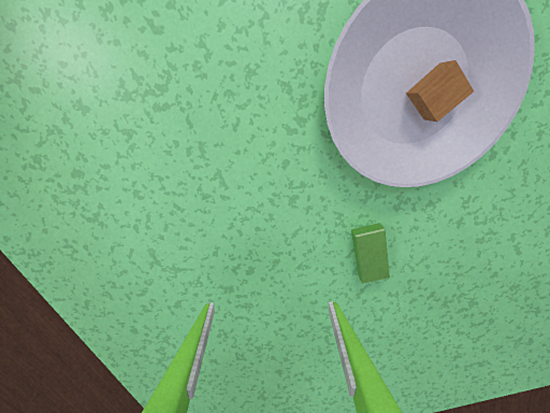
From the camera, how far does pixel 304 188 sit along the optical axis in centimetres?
24.4

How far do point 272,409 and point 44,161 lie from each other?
40.6 centimetres

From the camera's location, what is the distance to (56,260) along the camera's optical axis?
0.267 m

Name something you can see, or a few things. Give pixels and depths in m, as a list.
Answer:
- block [371,253]: 0.257 m
- plate [404,57]: 0.201 m

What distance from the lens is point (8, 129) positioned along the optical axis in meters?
0.217

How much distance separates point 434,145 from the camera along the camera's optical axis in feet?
0.736

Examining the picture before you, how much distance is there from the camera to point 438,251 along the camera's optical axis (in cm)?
27.6

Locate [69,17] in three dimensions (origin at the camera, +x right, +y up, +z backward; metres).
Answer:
(-0.148, 0.135, -0.189)

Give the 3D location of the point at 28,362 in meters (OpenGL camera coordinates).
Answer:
(-1.520, -0.964, -1.618)

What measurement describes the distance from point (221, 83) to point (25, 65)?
148mm

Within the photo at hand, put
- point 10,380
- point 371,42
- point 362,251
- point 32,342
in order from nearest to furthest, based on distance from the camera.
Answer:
point 371,42 → point 362,251 → point 32,342 → point 10,380

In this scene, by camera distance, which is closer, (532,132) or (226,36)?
(226,36)

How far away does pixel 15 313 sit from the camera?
57.72 inches

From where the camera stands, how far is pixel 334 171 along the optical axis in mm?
239

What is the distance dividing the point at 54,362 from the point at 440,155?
90.31 inches

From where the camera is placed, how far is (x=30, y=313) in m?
1.469

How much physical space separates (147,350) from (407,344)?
321 millimetres

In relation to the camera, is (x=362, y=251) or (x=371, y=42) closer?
(x=371, y=42)
